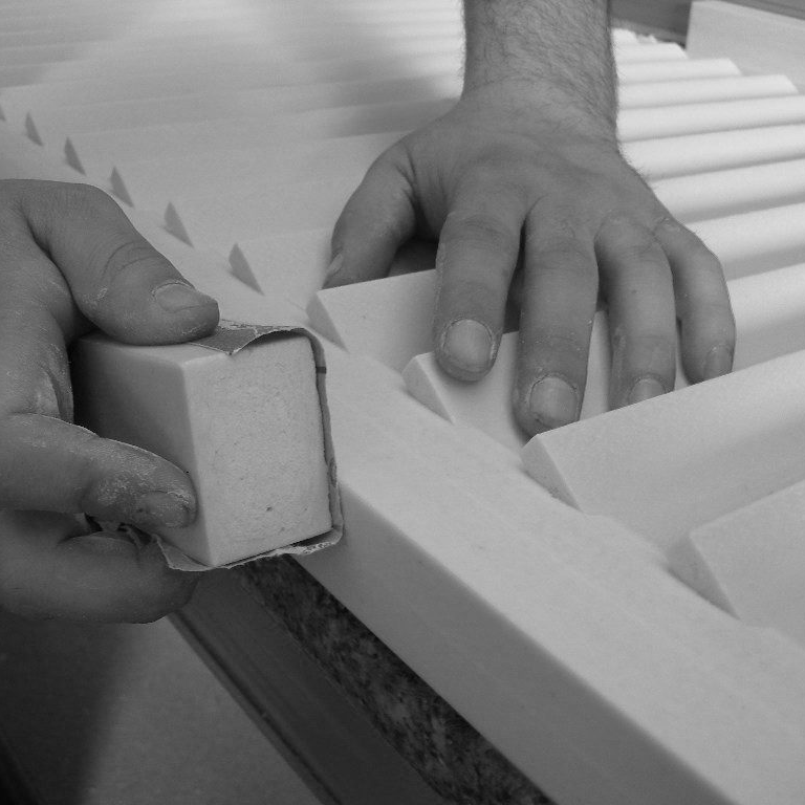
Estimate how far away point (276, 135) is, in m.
0.505
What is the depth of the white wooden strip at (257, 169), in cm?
46.8
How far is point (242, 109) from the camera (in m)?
0.544
